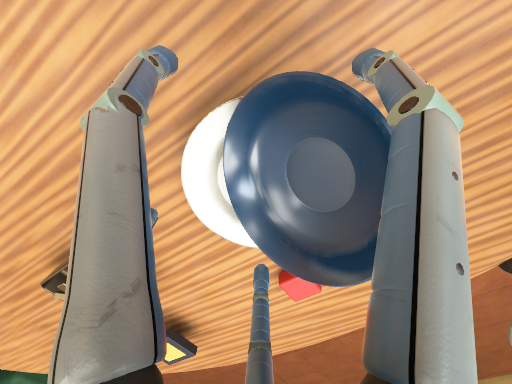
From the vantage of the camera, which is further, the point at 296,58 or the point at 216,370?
the point at 216,370

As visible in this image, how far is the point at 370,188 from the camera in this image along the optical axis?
6.56 inches

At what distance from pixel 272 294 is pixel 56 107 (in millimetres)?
391

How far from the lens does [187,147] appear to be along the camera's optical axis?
22.0 centimetres

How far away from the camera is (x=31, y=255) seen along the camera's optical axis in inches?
14.24

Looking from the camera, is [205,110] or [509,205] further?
[509,205]

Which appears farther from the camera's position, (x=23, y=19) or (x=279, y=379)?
(x=279, y=379)

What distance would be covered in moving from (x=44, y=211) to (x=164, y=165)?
203mm

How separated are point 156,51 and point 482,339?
2.706 meters

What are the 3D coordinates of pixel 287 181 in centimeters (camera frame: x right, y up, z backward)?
(3.3, 1.1, -22.9)

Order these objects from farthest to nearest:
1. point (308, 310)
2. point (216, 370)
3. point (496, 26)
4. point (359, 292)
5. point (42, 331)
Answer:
point (216, 370) → point (42, 331) → point (308, 310) → point (359, 292) → point (496, 26)

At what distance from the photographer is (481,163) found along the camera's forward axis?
0.831 feet

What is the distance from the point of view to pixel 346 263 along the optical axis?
0.177 metres

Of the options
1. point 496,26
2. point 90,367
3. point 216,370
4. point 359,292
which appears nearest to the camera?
point 90,367

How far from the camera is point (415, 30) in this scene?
197 mm

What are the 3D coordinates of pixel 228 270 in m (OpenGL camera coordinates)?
(-0.044, -0.126, -0.357)

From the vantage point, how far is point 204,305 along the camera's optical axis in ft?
1.328

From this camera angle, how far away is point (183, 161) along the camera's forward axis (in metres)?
0.228

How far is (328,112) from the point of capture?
0.549 ft

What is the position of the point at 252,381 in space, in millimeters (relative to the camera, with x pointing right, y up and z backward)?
(-2, -93, -109)

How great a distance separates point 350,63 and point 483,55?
0.119 metres

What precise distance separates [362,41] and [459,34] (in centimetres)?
8.4

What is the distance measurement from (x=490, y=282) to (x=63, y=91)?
86.11 inches
